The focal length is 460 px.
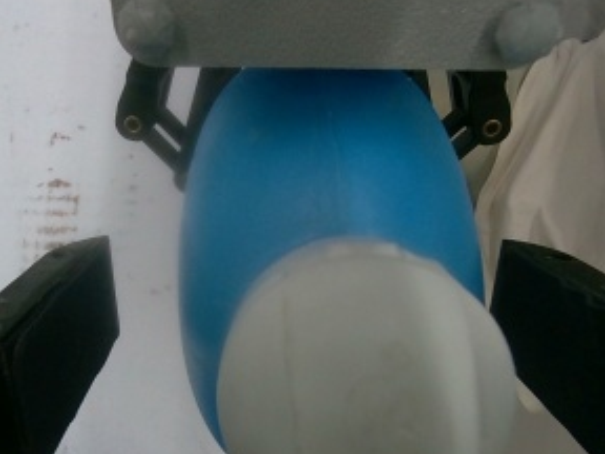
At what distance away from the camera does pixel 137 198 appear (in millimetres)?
325

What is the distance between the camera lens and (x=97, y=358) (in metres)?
0.090

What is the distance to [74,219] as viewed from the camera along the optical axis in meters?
0.322

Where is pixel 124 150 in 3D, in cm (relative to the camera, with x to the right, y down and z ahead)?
(-13.0, -5.6, 32.3)

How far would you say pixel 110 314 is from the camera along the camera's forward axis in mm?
95

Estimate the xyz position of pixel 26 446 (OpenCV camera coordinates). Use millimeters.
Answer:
(-41, 33, 63)

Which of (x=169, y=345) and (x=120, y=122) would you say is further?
(x=169, y=345)

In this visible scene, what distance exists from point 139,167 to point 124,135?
0.693 feet

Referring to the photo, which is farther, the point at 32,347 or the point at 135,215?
the point at 135,215

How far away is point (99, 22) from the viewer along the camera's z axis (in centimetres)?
31.8

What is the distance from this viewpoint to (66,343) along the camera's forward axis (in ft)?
0.248

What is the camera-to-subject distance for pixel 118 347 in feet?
1.074

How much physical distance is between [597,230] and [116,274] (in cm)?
38.2

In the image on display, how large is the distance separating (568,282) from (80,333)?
8.7 centimetres

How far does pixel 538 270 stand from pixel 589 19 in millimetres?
1092

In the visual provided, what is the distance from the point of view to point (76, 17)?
31.6 centimetres

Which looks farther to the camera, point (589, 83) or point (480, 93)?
point (589, 83)
